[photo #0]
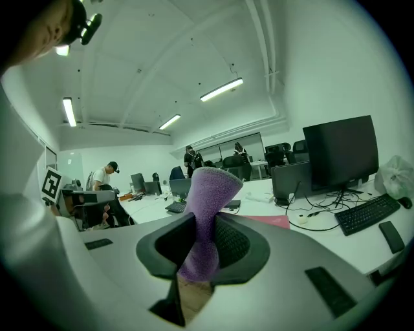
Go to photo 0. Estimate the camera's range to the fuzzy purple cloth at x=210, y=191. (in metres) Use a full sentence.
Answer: In camera coordinates, the fuzzy purple cloth at x=210, y=191 has a depth of 0.10 m.
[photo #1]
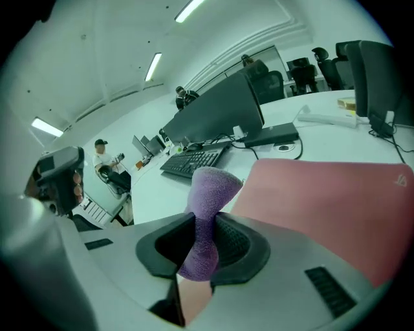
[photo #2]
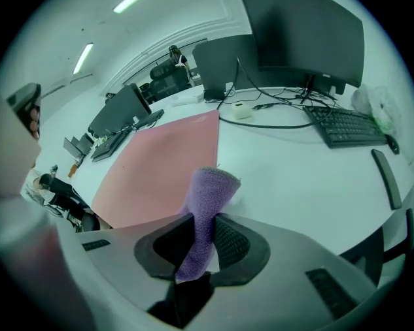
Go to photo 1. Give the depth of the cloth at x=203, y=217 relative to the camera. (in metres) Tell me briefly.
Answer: The depth of the cloth at x=203, y=217 is 0.09 m.
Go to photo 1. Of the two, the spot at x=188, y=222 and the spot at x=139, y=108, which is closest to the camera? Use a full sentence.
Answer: Measured from the camera, the closer of the spot at x=188, y=222 and the spot at x=139, y=108 is the spot at x=188, y=222.
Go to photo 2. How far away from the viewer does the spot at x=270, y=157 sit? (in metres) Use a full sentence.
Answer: Judging by eye, the spot at x=270, y=157 is 0.16 m from the camera.
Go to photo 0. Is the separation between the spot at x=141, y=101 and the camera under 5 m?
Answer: Yes
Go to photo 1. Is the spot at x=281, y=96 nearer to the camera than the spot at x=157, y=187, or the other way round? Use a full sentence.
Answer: Comparing the spot at x=157, y=187 and the spot at x=281, y=96, the smaller distance from the camera belongs to the spot at x=157, y=187.
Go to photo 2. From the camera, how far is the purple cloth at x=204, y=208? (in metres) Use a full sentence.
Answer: Relative to the camera, the purple cloth at x=204, y=208 sits at a depth of 0.09 m.
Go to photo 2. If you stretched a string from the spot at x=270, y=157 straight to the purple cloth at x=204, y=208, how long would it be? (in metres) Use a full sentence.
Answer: A string stretched from the spot at x=270, y=157 to the purple cloth at x=204, y=208 would measure 0.15 m.
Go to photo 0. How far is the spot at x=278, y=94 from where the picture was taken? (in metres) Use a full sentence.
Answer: The camera is separated from the spot at x=278, y=94 by 2.35 m.
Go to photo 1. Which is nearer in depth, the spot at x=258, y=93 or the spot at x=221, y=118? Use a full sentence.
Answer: The nearer to the camera, of the spot at x=258, y=93 and the spot at x=221, y=118, is the spot at x=221, y=118.
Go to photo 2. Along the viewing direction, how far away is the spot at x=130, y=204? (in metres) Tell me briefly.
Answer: The spot at x=130, y=204 is at a depth of 0.18 m.
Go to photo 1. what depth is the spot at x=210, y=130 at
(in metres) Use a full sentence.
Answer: From where the picture was taken, the spot at x=210, y=130 is about 0.53 m away.
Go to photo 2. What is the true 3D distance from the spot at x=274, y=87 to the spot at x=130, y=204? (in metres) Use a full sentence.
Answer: The Euclidean distance from the spot at x=274, y=87 to the spot at x=130, y=204 measures 0.67 m.
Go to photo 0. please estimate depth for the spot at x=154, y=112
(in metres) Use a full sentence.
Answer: The spot at x=154, y=112 appears at a camera distance of 3.24 m.
